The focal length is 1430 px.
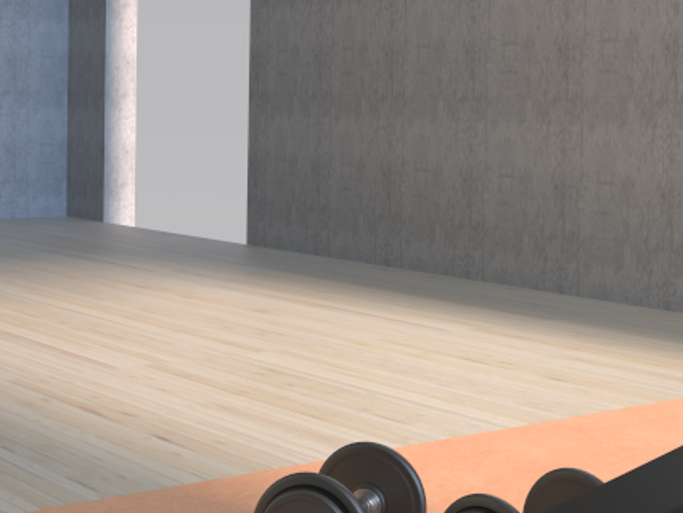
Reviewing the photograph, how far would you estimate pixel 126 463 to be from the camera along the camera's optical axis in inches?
105

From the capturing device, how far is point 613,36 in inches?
193

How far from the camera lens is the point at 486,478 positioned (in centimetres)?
258

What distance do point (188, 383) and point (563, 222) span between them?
2.12 m

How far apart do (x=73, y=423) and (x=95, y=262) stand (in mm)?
3004

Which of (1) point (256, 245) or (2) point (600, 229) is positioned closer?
(2) point (600, 229)

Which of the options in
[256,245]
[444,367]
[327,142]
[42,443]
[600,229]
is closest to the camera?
[42,443]

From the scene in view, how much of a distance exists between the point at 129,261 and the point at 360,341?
7.16ft

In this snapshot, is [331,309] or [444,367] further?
[331,309]

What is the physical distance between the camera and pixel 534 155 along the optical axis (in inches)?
207

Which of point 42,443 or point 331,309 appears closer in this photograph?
point 42,443

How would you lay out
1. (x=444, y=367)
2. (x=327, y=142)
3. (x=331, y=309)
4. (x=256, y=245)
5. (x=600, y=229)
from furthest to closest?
(x=256, y=245) → (x=327, y=142) → (x=600, y=229) → (x=331, y=309) → (x=444, y=367)

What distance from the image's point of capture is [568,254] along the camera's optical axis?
5.14m

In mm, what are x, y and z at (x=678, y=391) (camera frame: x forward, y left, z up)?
(3407, -807, -322)

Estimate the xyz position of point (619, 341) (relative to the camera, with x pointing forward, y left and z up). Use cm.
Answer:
(413, -81, -25)

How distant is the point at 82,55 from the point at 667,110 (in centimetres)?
426

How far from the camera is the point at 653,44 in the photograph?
4.77 meters

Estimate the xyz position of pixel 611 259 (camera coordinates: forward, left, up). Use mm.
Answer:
(4973, -946, -10)

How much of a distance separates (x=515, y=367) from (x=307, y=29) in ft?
9.89

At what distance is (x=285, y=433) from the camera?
2.92 metres

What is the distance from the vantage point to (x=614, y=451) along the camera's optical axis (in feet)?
9.17

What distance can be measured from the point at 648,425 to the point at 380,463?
1139 millimetres

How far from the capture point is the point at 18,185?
812 centimetres
